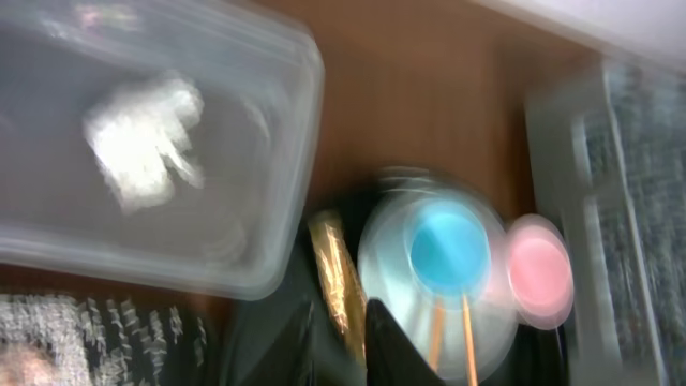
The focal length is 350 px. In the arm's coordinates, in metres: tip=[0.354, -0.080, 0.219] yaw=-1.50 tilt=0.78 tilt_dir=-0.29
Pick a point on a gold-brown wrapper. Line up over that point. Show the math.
Gold-brown wrapper: pixel (344, 294)
Where the gripper would land: (256, 295)
Gap right in the image: about 0.080 m
Gap up in the image: about 0.000 m
Image right, in the arm's axes = (cos(yaw), sin(yaw)) = (cos(-1.50), sin(-1.50)) = (0.071, -0.997)
Image up, in the arm's axes = (-sin(yaw), cos(yaw)) = (0.997, 0.071)
Move = gap right * image right + gap up * image up = 0.080 * (0.071, -0.997) + 0.000 * (0.997, 0.071) = (0.006, -0.080) m
Target = tip + move = (0.354, -0.080) + (0.006, -0.080) = (0.360, -0.160) m
Length of the move = sqrt(0.006^2 + (-0.080)^2) = 0.080 m
Lined up to begin with (within 0.02 m)? 0.080 >= 0.02, so no
